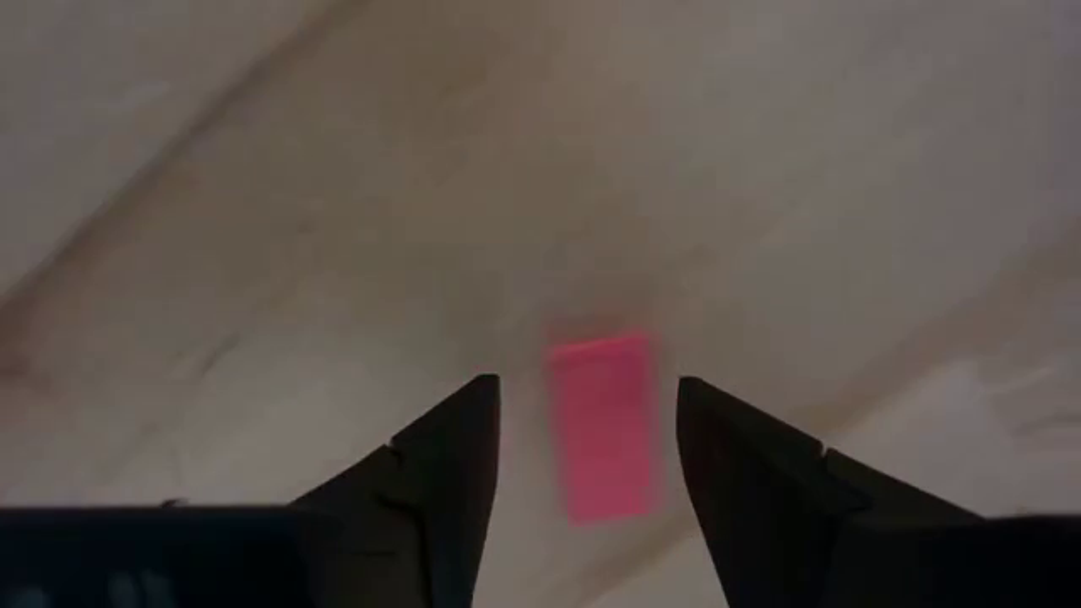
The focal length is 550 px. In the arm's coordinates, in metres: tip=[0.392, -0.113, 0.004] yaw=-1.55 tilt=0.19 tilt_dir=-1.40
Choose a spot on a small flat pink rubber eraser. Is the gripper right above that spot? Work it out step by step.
Small flat pink rubber eraser: pixel (603, 428)
Going straight down, the gripper lands at: (578, 376)
Gap right in the image ≈ 0.006 m
Gap up in the image ≈ -0.014 m
Image right, in the arm's axes = (cos(yaw), sin(yaw)) = (cos(-1.55), sin(-1.55)) = (0.021, -1.000)
Image up, in the arm's axes = (-sin(yaw), cos(yaw)) = (1.000, 0.021)
Move = gap right * image right + gap up * image up = 0.006 * (0.021, -1.000) + (-0.014) * (1.000, 0.021) = (-0.014, -0.006) m
New position = tip + move = (0.392, -0.113) + (-0.014, -0.006) = (0.378, -0.119) m
Length of the move = sqrt((-0.014)^2 + (-0.006)^2) = 0.015 m
Lined up (within 0.02 m)? 0.015 < 0.02, so yes
